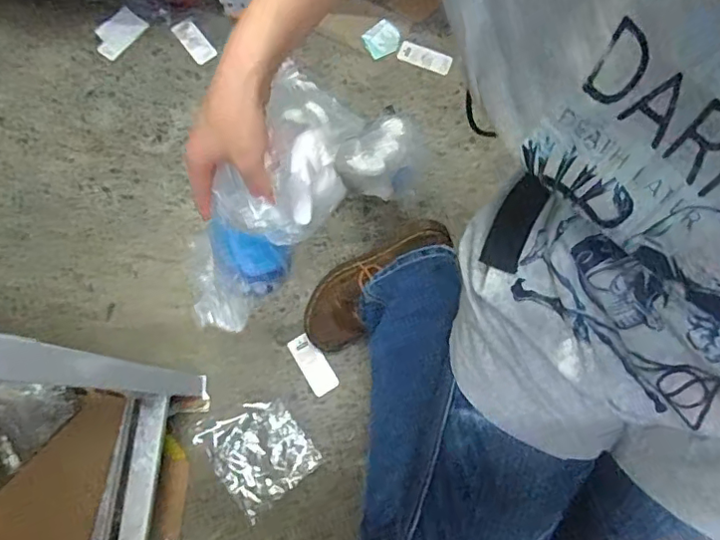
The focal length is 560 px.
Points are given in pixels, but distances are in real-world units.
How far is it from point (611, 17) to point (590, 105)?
0.053m

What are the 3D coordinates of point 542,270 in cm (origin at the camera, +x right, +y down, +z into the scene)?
(15.0, 0.0, 45.3)

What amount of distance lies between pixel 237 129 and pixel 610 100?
0.253 m

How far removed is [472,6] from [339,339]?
513 millimetres

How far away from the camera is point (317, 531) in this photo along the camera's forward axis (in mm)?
768

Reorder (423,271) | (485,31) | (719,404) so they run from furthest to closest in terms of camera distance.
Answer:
(423,271) > (719,404) > (485,31)

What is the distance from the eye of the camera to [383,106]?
0.948 metres

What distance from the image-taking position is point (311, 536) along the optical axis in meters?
0.766

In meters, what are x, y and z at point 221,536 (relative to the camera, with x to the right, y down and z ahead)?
(-0.186, 0.359, 0.752)

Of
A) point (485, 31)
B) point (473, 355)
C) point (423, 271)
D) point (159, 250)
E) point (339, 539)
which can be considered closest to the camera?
point (485, 31)

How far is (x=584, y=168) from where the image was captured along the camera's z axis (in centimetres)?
33.6

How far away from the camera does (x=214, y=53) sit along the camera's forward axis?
960 mm

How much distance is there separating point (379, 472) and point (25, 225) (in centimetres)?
68.1

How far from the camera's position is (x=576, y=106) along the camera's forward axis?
323mm

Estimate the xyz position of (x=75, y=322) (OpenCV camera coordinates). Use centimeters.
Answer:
(-42.5, 7.8, 83.9)

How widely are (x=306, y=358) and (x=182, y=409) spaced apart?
188 mm

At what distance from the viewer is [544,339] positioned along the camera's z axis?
1.440 ft

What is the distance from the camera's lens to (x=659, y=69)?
26.7 centimetres

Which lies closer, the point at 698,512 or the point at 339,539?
the point at 698,512

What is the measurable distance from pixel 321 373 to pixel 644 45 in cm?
64.5

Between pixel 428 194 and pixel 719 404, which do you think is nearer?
pixel 719 404

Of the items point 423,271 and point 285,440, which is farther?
point 285,440

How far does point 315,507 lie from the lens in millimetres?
775
